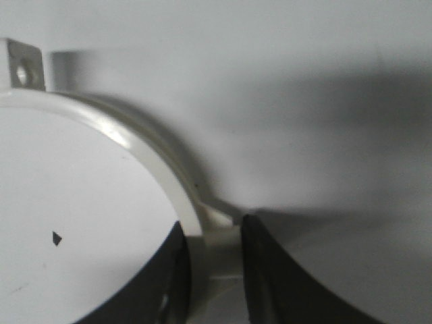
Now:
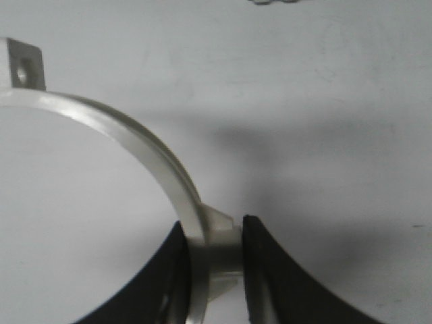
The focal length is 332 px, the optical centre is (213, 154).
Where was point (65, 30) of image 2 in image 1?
out of view
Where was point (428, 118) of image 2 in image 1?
out of view
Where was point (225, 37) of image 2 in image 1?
out of view
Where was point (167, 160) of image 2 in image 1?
moved
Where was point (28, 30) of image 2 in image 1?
out of view
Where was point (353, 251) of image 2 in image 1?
out of view
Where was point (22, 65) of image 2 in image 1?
moved
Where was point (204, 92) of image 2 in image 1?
out of view
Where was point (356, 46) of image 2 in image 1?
out of view
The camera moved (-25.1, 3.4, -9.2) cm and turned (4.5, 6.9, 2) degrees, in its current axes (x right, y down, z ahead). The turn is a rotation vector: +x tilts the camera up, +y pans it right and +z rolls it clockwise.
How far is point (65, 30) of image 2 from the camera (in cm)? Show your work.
Match in image 1: out of view, so can't triangulate
Depth by eye: about 20.5 cm
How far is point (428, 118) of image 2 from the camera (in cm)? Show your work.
Match in image 1: out of view, so can't triangulate
Depth by eye: about 21.5 cm
